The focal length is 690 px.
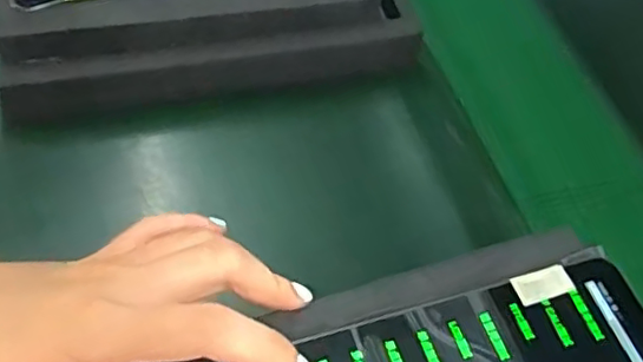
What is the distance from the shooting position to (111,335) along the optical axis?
213 mm

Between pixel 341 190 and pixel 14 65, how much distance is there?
0.25 m

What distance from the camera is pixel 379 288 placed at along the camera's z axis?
0.925 ft

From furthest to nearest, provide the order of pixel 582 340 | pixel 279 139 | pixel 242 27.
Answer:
pixel 279 139 > pixel 242 27 > pixel 582 340

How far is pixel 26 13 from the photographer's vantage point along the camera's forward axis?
1.419 ft

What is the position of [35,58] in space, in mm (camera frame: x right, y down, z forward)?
(-185, -80, 441)

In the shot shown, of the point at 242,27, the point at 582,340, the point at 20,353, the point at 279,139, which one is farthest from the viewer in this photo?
the point at 279,139

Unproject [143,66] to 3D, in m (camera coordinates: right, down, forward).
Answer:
(-0.120, -0.077, 0.460)

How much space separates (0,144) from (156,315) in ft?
1.01

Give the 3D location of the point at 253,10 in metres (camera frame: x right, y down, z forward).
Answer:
(-0.047, -0.118, 0.471)

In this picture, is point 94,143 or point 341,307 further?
point 94,143

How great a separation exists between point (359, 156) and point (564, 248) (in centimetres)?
24.9

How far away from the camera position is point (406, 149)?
1.717ft

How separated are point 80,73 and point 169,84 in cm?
5.8

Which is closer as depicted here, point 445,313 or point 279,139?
point 445,313

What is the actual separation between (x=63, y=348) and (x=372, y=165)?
0.35m

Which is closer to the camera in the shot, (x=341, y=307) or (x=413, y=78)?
(x=341, y=307)

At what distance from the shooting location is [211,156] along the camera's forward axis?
0.52 m

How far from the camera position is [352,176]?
0.53m

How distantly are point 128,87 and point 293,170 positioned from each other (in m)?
0.14

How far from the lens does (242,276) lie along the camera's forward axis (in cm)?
24.8

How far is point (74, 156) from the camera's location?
0.49 m

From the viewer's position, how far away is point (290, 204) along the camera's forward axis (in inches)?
21.15
